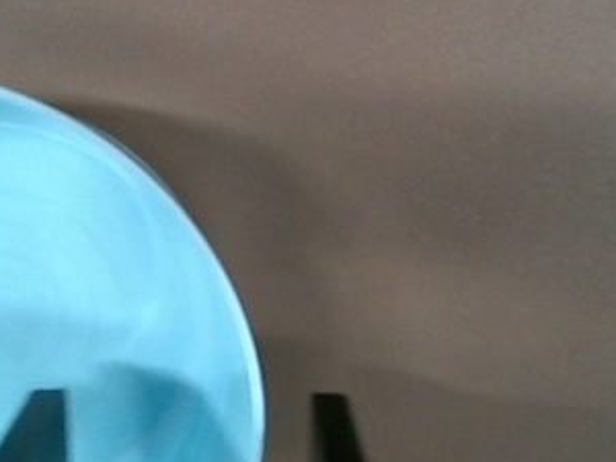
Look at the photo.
[request] Find the depth of the spot at (325, 138).
[reply] 166 millimetres
[request] Estimate the distance between the camera and the spot at (74, 345).
[reply] 173 millimetres
[request] Tell me how far it is between the spot at (60, 62) and the spot at (460, 309).
[reply] 101 millimetres
[request] Estimate the real-world distance between the spot at (74, 345) and the spot at (315, 452).
[reply] 59 millimetres
[request] The spot at (539, 333) — depth?
[reply] 180 millimetres
[request] Along the viewing direction, how far away is the spot at (315, 452)?
[reply] 151 millimetres
